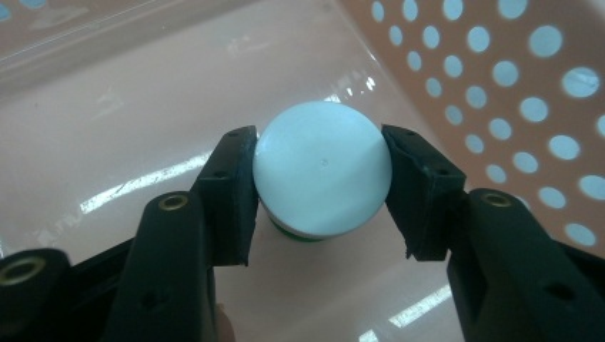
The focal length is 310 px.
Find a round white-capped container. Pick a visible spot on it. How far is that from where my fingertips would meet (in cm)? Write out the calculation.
Where the fingertips would meet: at (316, 157), depth ≈ 10.8 cm
Round white-capped container: at (324, 167), depth ≈ 8.2 cm
Forward = object depth - fingertip depth = 8.2 - 10.8 = -2.6 cm
Right of the fingertips ≈ 0.1 cm
Down from the fingertips ≈ 0.4 cm
Distance = √(forward² + right² + down²) = √((-2.6)² + 0.1² + 0.4²) = 2.6 cm
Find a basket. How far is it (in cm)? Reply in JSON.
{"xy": [501, 86], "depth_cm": 10.6}
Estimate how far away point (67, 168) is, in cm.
13.7
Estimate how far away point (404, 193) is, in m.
0.087
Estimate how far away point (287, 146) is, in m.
0.083
